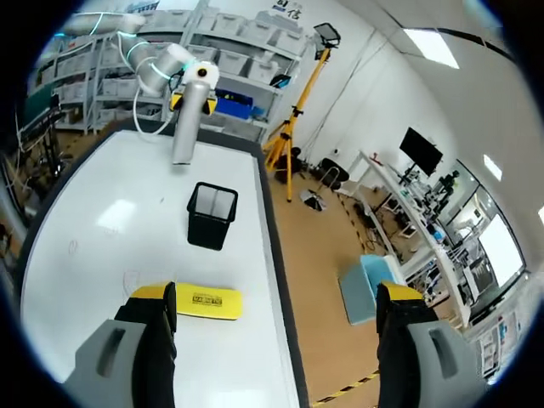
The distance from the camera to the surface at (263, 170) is 61.5 cm.
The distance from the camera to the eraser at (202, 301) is 22.7 cm.
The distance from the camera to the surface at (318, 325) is 104.1 cm.
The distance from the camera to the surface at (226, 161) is 56.1 cm.
